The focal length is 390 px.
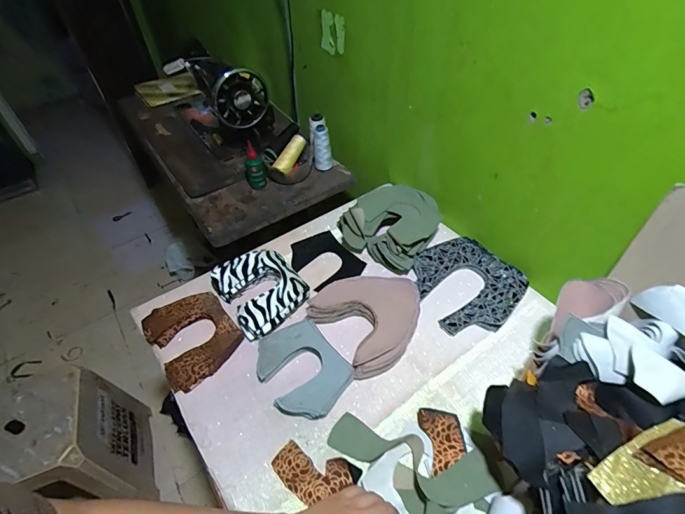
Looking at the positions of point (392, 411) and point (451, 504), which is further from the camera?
point (392, 411)

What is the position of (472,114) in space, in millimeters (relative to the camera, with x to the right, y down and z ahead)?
(216, -238, 643)

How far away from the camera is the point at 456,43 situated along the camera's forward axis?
1.965 ft

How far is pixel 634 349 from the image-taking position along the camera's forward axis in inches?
17.60

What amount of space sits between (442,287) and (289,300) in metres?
0.28

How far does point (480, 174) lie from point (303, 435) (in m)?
0.52

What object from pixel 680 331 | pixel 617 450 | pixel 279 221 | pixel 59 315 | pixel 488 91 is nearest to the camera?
pixel 617 450

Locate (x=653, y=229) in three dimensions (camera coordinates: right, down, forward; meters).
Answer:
(0.374, -0.033, 0.465)

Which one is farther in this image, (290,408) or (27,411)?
(27,411)

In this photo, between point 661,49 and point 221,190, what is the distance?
2.721ft

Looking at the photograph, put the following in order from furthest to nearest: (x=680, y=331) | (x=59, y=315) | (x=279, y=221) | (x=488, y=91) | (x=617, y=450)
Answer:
(x=59, y=315), (x=279, y=221), (x=488, y=91), (x=680, y=331), (x=617, y=450)

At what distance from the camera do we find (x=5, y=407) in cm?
94.2

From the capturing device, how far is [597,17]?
1.437ft

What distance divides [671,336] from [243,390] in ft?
1.91

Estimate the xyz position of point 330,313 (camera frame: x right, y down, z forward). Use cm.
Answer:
(-2.1, 9.7, 66.8)

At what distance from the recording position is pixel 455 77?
2.088 feet

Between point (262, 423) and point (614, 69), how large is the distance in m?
0.65

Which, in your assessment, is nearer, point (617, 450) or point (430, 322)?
point (617, 450)

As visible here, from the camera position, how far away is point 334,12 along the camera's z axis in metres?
0.82

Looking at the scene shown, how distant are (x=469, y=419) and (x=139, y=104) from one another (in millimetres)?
1261

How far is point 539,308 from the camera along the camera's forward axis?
0.67 metres

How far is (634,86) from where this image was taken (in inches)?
17.27

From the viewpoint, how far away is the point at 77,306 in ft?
5.18
